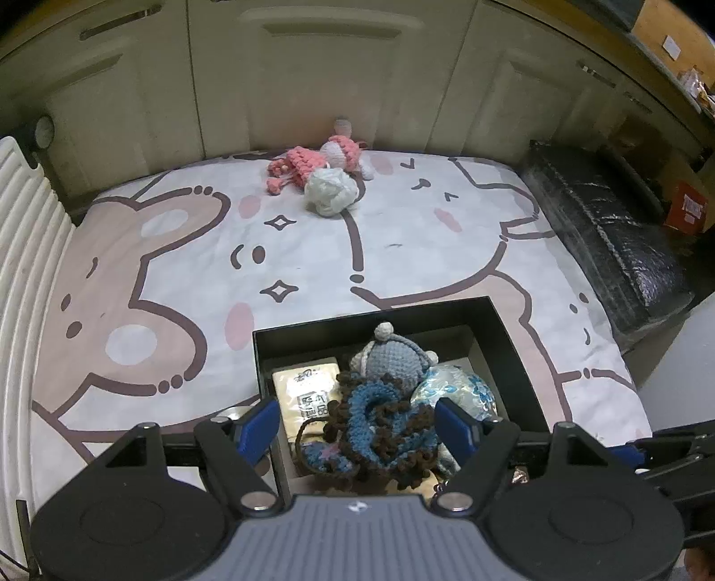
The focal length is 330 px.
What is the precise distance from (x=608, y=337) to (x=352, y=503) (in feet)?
1.549

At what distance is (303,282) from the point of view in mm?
332

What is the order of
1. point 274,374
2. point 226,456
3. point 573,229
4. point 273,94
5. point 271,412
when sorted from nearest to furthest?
point 226,456 < point 271,412 < point 274,374 < point 273,94 < point 573,229

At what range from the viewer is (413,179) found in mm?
448

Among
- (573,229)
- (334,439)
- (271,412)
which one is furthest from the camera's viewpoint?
(573,229)

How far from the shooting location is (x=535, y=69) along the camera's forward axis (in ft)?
1.119

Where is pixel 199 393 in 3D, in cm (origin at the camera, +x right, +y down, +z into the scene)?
(-13.5, 5.8, 26.2)

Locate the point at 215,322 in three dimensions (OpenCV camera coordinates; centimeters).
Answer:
(-13.4, -0.4, 29.7)

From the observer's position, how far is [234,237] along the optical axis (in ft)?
1.151

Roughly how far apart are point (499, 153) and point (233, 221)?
1.535ft

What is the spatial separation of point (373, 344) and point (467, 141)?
0.428m

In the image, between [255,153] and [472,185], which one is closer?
[255,153]

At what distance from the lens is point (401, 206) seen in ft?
1.359

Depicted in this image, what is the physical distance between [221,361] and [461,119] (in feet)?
1.587

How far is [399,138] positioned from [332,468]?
47.0 cm

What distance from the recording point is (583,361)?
33.4 cm

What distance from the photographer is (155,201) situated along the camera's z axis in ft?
1.192

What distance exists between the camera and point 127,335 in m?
0.278

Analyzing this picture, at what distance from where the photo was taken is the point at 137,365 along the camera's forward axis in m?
0.266

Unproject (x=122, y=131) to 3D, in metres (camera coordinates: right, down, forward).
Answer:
(-0.318, -0.265, 0.312)

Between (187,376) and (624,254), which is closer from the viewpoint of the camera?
(187,376)

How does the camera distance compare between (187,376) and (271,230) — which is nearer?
(187,376)

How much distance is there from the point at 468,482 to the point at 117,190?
0.537 m
